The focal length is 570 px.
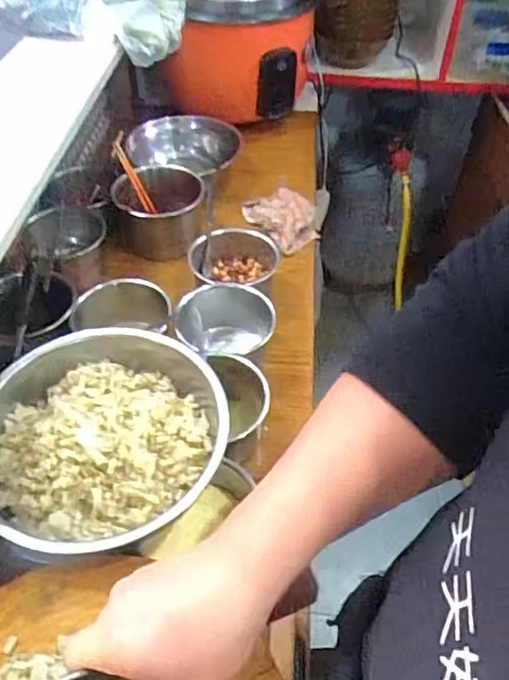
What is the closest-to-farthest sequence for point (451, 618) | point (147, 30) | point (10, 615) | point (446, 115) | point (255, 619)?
point (451, 618)
point (255, 619)
point (10, 615)
point (147, 30)
point (446, 115)

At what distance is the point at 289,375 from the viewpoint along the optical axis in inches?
30.91

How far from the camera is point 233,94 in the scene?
4.121 feet

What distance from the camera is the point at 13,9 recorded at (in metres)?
0.929

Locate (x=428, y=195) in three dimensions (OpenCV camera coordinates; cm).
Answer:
(51.1, -42.5, 170.4)

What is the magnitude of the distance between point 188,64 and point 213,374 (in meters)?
0.832

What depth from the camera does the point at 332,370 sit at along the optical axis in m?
1.846

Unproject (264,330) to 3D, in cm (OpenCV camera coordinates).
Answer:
(1.4, -1.4, 82.4)

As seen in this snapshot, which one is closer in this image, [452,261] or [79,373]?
[79,373]

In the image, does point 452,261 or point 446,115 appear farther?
point 452,261

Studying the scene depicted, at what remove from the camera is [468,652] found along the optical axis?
218 mm

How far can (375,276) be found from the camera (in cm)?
185.1

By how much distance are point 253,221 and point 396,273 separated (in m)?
0.947

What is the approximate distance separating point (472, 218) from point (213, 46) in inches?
41.05

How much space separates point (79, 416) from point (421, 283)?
1.557 m

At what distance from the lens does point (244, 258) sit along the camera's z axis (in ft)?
2.905

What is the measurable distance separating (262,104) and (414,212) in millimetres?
613

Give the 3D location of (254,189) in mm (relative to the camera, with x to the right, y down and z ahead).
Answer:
(0, -310, 1187)

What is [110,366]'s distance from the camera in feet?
2.035

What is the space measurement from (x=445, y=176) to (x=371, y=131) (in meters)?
0.302

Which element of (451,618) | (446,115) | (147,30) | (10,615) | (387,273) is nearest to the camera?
(451,618)

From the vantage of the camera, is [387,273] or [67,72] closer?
[67,72]

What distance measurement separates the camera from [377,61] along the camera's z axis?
147.8cm
